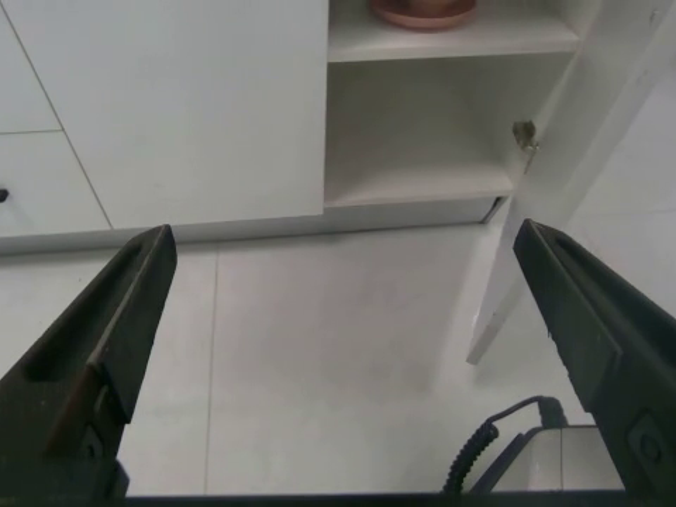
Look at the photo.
Q: Estimate how far the point at (x=571, y=90) lies from the cupboard shelf at (x=449, y=40) in the physical scene. No need to be exact.
A: Around 203 mm
Q: Measured from the camera, is the point at (x=437, y=259) farther than the cupboard shelf at (x=449, y=40)?
A: Yes
Q: Estimate how far from the lens the floor at (x=317, y=351) is. No need to be exact.
A: Around 799 mm
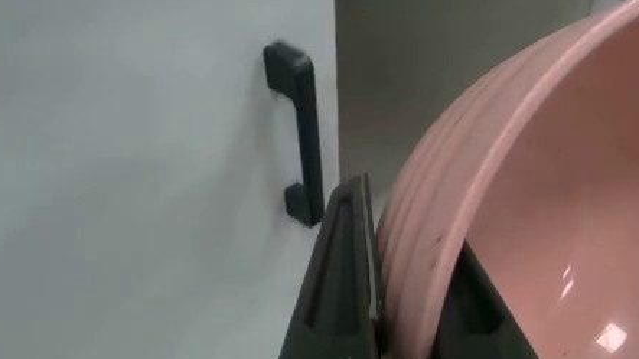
Q: Estimate how far the point at (x=166, y=310) lies from the bowl at (x=610, y=225) in the physical scene. No need to be exact.
A: Around 204 mm
Q: Measured from the camera, is the point at (x=416, y=335) farther than the bowl at (x=610, y=225)?
A: No
Q: Estimate how far from the lens the point at (x=610, y=152) is. No need to be exact.
A: Around 137 mm
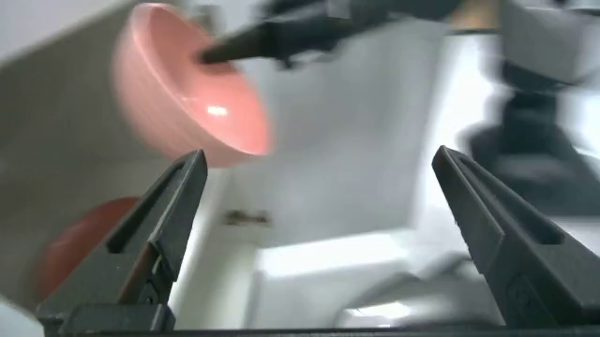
Q: Estimate how far the point at (x=290, y=135) lies from the point at (x=280, y=110) in the physical scene. No need to be exact.
A: Around 54 mm
Q: Measured from the camera, is the point at (x=418, y=57) farther than the point at (x=216, y=92)?
A: Yes
Q: Estimate how far from the lens the point at (x=290, y=135) is. No need to be exact.
A: Around 558 mm
